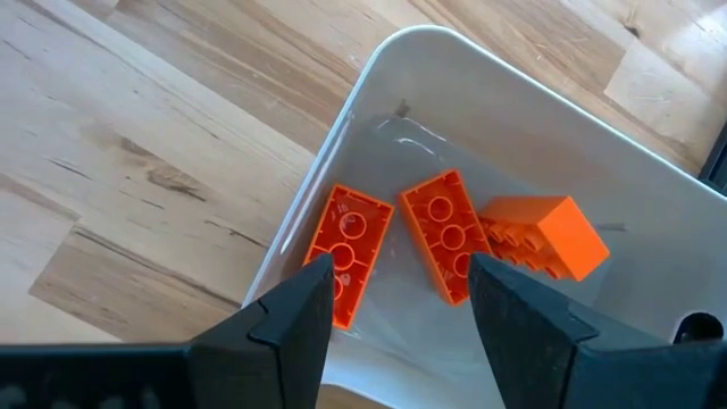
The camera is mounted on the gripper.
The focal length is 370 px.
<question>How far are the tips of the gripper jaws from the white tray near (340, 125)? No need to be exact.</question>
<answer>0.05 meters.</answer>
